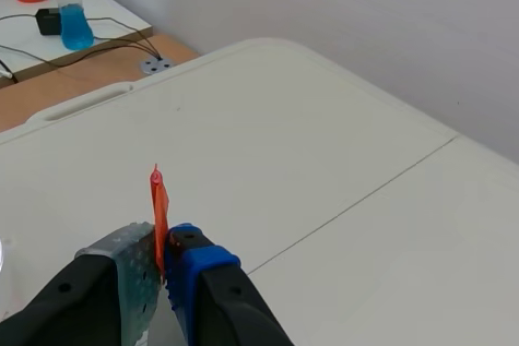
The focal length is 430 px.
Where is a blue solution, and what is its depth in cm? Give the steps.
Pixel: (78, 36)
Endpoints: (61, 27), (88, 26)
Size in the image = √((88 - 61)² + (27 - 26)²) = 27 px
Real size ≈ 5.7 cm
Depth = focal length × real size / size in the image = 430 × 5.7 / 27 = 90.8 cm
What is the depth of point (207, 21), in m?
0.845
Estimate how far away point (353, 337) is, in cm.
28.8
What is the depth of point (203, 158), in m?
0.397
